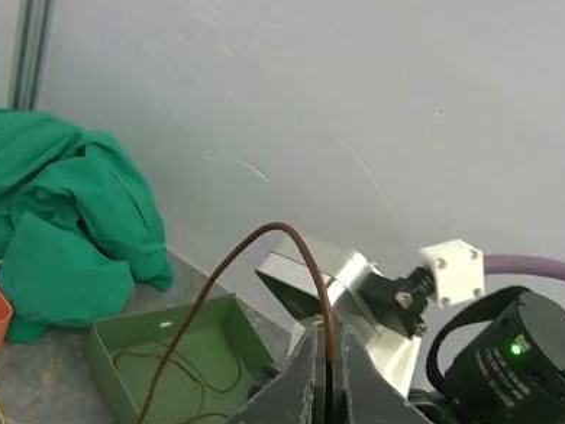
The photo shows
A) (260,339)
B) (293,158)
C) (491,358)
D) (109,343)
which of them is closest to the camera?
(491,358)

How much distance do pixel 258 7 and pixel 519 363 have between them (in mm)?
571

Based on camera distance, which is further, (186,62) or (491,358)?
(186,62)

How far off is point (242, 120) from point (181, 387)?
0.343m

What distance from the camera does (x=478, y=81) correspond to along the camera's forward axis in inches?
24.06

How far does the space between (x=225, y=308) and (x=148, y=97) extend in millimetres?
309

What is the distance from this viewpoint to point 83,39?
0.820 meters

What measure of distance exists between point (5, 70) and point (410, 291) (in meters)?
0.811

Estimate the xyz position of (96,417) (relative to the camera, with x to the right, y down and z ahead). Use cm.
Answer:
(-19.6, 21.8, 59.9)

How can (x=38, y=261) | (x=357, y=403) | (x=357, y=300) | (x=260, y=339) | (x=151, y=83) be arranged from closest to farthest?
(x=357, y=403), (x=357, y=300), (x=38, y=261), (x=260, y=339), (x=151, y=83)

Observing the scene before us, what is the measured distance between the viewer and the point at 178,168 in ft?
2.735

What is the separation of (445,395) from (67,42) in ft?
2.477

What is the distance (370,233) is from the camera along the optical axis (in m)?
0.739

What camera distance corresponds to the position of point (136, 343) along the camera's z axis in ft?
2.233

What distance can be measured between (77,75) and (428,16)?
50.2 cm

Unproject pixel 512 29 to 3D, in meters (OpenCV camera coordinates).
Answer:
(0.235, -0.187, 0.579)

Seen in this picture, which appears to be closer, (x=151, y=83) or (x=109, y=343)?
(x=109, y=343)

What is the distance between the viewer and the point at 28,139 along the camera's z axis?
26.60 inches

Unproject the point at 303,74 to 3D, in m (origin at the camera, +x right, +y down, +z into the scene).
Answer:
(0.027, -0.163, 0.698)

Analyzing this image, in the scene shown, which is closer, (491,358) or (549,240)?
(491,358)

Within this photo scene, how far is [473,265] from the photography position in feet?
0.676

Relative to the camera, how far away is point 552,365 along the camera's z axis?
0.212 meters

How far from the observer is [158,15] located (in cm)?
75.5
